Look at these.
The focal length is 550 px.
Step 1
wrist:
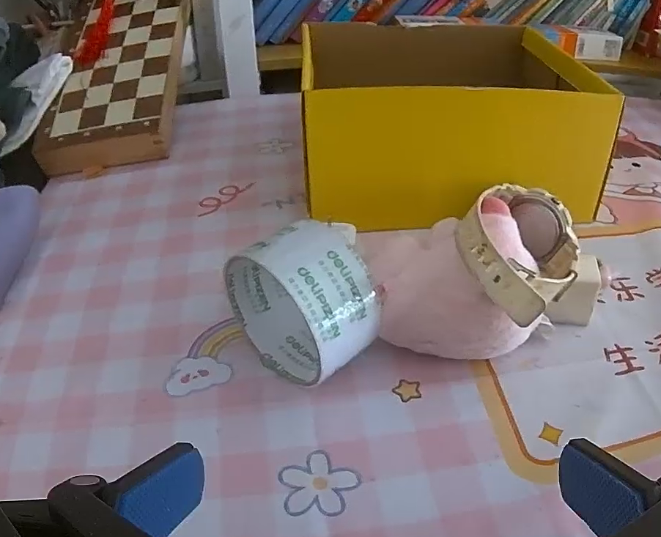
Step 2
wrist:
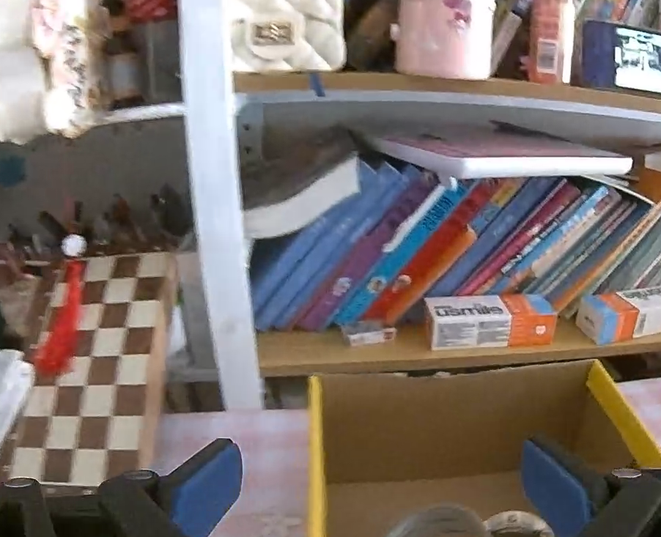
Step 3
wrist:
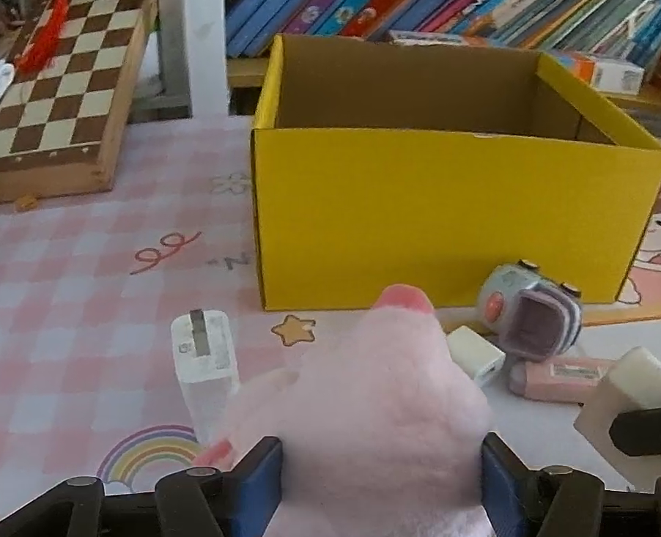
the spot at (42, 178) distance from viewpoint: 42.5 centimetres
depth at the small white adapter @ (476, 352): 27.5 centimetres
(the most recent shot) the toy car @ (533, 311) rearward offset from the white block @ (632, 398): 9.0 centimetres
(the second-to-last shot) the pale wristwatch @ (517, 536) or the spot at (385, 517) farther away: The spot at (385, 517)
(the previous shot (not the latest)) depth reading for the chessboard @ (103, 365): 46.9 centimetres
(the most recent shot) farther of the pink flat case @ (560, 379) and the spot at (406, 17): The spot at (406, 17)
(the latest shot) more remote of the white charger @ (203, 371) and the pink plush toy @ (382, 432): The white charger
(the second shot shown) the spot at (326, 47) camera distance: 45.3 centimetres
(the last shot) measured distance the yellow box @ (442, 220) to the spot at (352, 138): 7.1 centimetres
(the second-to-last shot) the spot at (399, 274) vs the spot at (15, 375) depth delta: 16.5 centimetres
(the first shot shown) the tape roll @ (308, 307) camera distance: 26.0 centimetres
